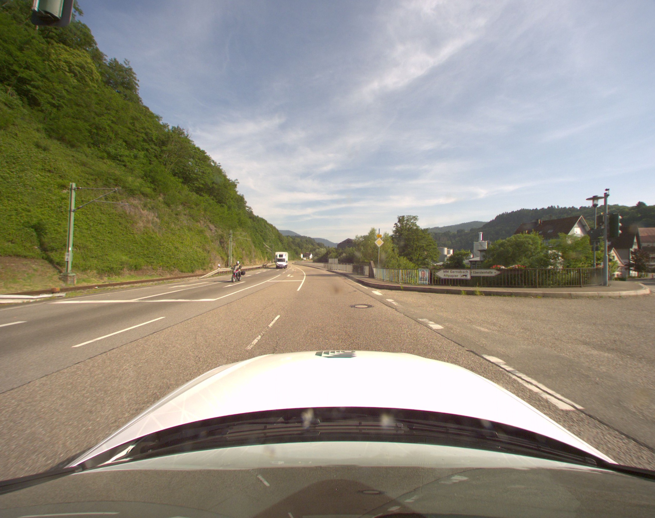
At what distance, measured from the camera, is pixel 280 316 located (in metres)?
7.08

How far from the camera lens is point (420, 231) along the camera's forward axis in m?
75.0

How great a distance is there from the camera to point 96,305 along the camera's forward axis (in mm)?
9479

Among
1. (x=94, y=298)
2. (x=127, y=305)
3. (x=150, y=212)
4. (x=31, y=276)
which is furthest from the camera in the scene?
(x=150, y=212)

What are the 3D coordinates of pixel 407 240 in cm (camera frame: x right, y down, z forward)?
(2344, -527, 7603)

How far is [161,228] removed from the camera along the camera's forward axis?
117 ft

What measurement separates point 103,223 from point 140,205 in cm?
781

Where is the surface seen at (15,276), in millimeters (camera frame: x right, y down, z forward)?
(-21349, 1233, 16536)

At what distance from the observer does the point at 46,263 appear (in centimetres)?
1914

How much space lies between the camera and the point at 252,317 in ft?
23.2

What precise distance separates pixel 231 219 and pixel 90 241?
139 feet

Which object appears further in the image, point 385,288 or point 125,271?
point 125,271

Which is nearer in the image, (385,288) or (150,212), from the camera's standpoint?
(385,288)

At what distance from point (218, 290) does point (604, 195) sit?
68.8ft

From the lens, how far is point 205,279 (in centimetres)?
2471

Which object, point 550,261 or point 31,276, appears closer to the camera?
point 31,276

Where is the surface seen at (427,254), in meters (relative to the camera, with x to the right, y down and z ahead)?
(28.67, -1.05, 73.50)

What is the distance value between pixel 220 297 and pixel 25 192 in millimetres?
25852

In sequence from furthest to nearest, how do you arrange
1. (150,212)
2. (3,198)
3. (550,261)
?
1. (550,261)
2. (150,212)
3. (3,198)

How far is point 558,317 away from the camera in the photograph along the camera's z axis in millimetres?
6490

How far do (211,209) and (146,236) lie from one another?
19570 millimetres

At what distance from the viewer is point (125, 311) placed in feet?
27.2

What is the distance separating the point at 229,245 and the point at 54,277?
102 ft
